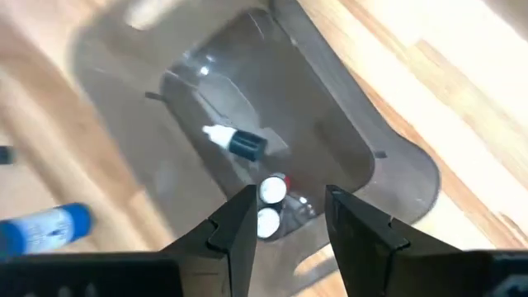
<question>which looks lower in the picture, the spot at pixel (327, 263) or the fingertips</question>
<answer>The spot at pixel (327, 263).</answer>
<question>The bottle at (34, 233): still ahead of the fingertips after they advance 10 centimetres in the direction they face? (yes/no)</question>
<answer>No.</answer>
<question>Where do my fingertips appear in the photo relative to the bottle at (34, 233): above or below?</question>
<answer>Above.</answer>
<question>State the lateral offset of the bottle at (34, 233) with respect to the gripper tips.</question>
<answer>Left 18.7 centimetres.</answer>
